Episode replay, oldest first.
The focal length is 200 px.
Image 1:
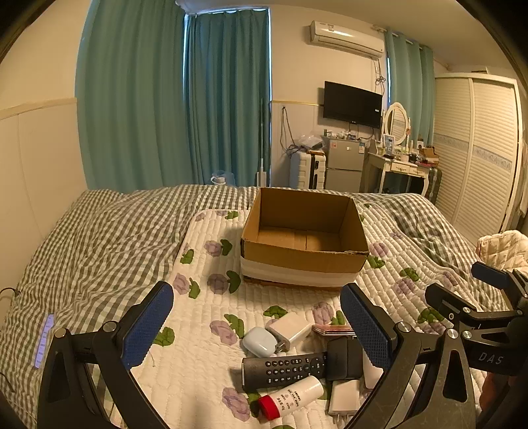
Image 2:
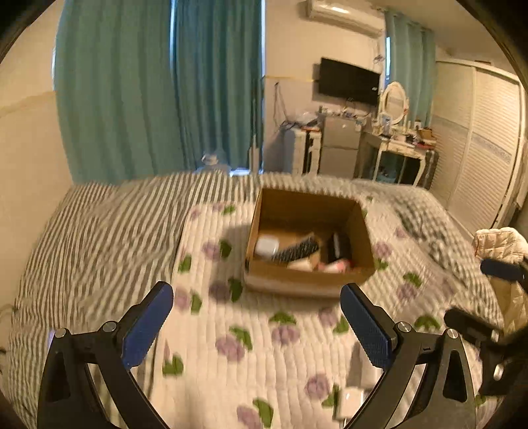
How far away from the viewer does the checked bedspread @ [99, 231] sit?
349 millimeters, roughly.
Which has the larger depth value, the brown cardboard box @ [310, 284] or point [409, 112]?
My answer is point [409, 112].
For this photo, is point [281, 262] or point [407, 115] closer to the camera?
Point [281, 262], by the look of it.
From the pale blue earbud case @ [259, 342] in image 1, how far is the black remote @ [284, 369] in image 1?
I'd say 56 millimeters.
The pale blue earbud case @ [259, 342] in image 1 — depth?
Looks like 251 millimeters.
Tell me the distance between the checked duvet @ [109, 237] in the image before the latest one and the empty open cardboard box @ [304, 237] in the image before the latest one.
Roughly 460 millimeters.
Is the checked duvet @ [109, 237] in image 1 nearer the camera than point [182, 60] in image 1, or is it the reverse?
the checked duvet @ [109, 237] in image 1
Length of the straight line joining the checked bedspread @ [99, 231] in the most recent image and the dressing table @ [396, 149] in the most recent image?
Estimated: 2344 millimeters.
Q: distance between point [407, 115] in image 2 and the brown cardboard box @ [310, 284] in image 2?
Straight line: 2643 millimeters.
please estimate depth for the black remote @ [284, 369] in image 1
Maybe 210 millimeters.
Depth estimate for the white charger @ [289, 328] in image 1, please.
Maybe 276 millimeters.
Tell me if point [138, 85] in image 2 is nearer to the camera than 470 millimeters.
no
